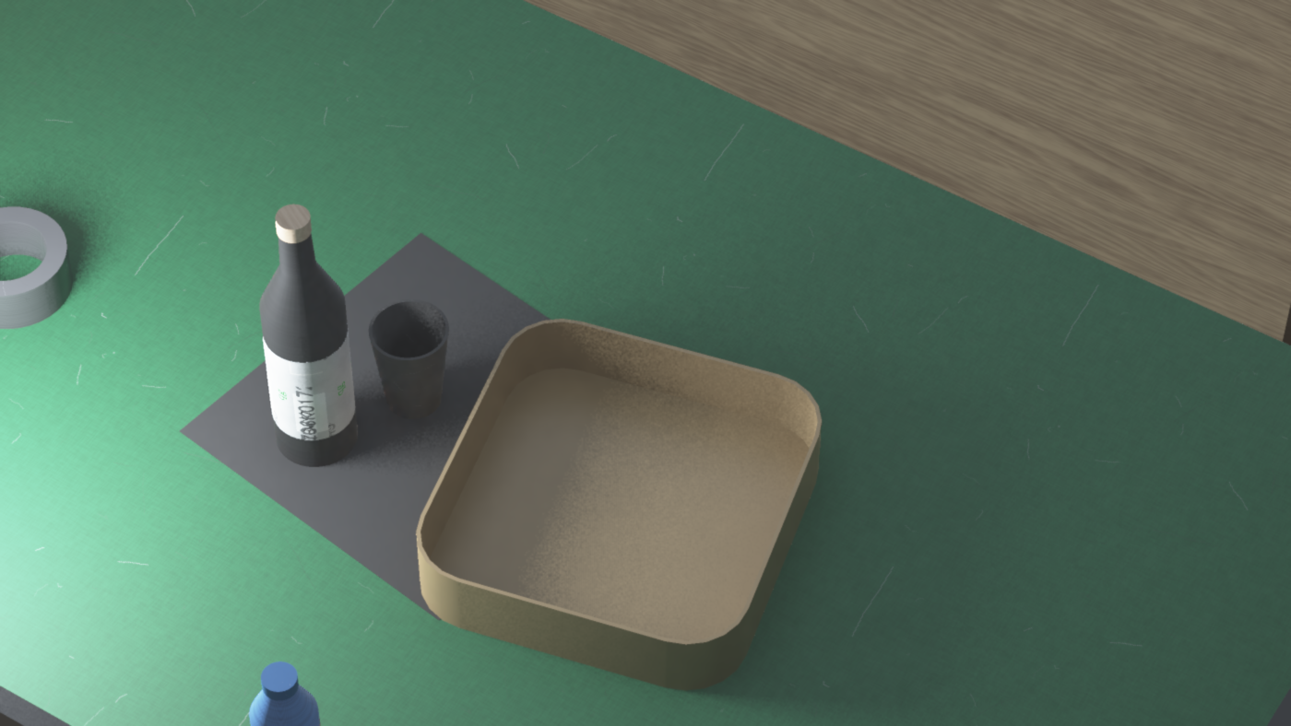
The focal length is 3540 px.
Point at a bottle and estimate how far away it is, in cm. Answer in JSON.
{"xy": [307, 350], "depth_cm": 312.9}
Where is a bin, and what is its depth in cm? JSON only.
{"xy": [621, 503], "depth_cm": 322.7}
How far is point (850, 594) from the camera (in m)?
3.166
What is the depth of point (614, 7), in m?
4.572
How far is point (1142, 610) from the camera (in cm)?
315.6
